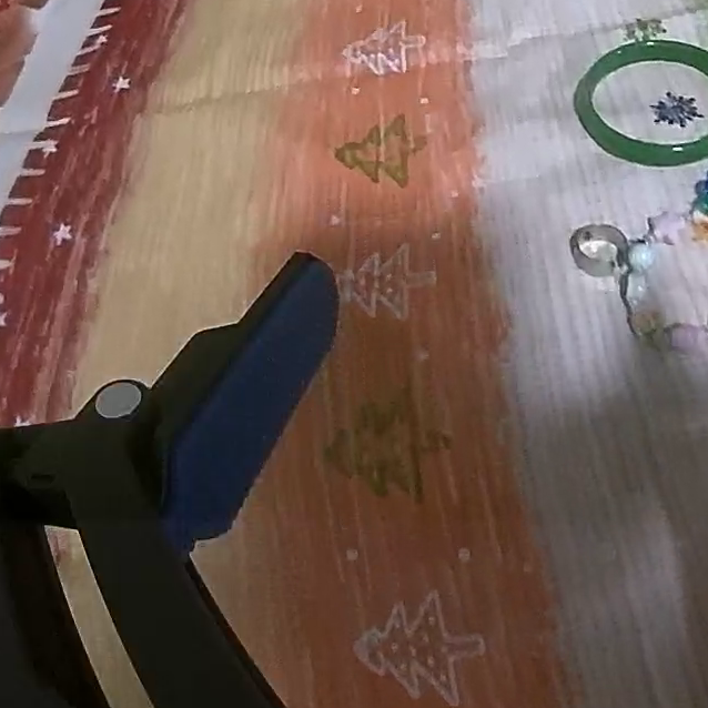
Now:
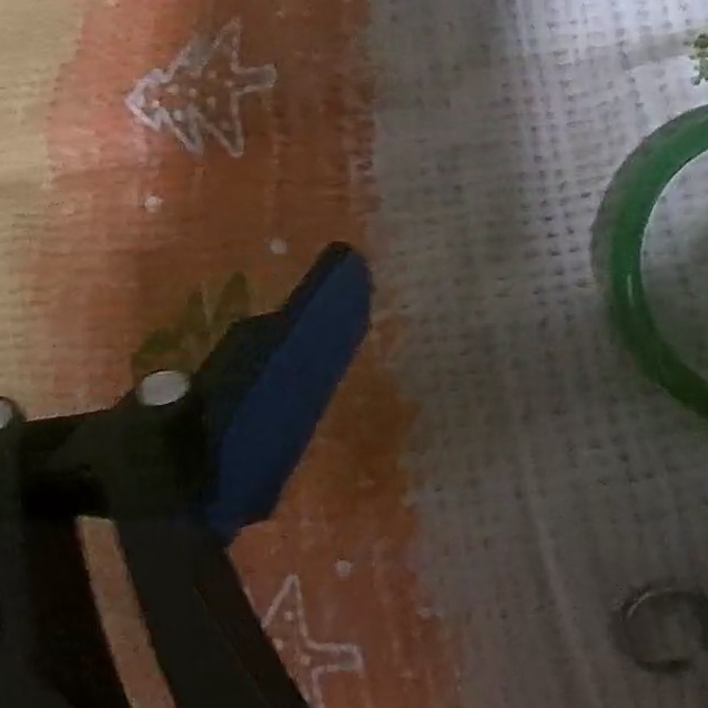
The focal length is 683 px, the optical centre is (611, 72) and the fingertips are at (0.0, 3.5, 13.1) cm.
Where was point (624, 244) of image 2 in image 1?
[587, 97]
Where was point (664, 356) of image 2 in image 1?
[604, 136]
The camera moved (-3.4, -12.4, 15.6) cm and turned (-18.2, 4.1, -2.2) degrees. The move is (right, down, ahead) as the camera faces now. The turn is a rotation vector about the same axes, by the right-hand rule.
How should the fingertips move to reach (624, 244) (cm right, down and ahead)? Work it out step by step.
In image 1: (587, 97)
Lens distortion: small
With the camera's turn undone = (587, 97) rotated by (18.2, -4.1, 2.2) degrees = (539, -128)
Shift in y = -128 - 244 = -372 px
Pixels from centre = -128 - 72 = -200 px
Depth = (focal length · move down - pixels from centre · move ahead) / shift = (683 · (-12.4) - (-200) · 15.6) / (-372) = (-8469.2 - (-3120)) / (-372) = -5349.2 / (-372) = 14.4 cm
Right of the camera = (x - centre x) · depth / focal length = (624 - 611) · 14.4 / 683 = 0.3 cm
Down from the camera = (y - centre y) · depth / focal length = (244 - 72) · 14.4 / 683 = 3.6 cm
From the fingertips = (right, down, depth) - fingertips = (0.3, 3.6, 14.4) - (0.0, 3.5, 13.1) = (0.3, 0.1, 1.3) cm
Between the fingers? maybe
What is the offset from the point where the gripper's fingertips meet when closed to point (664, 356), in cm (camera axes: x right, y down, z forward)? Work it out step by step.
In image 1: (604, 136)
Lens distortion: large, but it mostly cancels out here
With the camera's turn undone = (604, 136) rotated by (18.2, -4.1, 2.2) degrees = (556, -85)
Shift in y = -85 - 356 = -441 px
Pixels from centre = -85 - 72 = -157 px
Depth = (focal length · move down - pixels from centre · move ahead) / shift = (683 · (-12.4) - (-157) · 15.6) / (-441) = (-8469.2 - (-2449.2)) / (-441) = -6020 / (-441) = 13.7 cm
Right of the camera ≈ 1.1 cm
Down from the camera ≈ 6.1 cm
From the fingertips = (right, down, depth) - fingertips = (1.1, 6.1, 13.7) - (0.0, 3.5, 13.1) = (1.1, 2.6, 0.6) cm
Between the fingers? no
